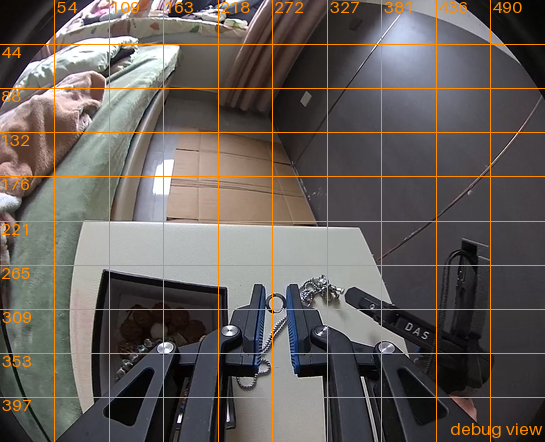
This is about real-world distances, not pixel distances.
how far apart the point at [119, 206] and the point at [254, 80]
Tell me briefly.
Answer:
Best guess: 124.6 cm.
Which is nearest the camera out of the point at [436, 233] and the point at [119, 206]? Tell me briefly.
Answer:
That's the point at [119, 206].
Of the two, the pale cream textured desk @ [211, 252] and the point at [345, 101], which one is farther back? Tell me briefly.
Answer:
The point at [345, 101] is deeper.
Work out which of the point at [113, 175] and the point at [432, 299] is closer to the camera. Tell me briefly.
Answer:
The point at [113, 175] is closer to the camera.
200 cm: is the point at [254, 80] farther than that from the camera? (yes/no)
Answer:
no
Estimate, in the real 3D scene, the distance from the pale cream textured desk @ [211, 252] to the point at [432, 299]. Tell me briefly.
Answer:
About 63.9 cm.
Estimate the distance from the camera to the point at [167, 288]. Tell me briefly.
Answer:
The depth is 14.6 cm.
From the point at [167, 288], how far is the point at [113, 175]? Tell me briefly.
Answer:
Looks like 31.0 cm.
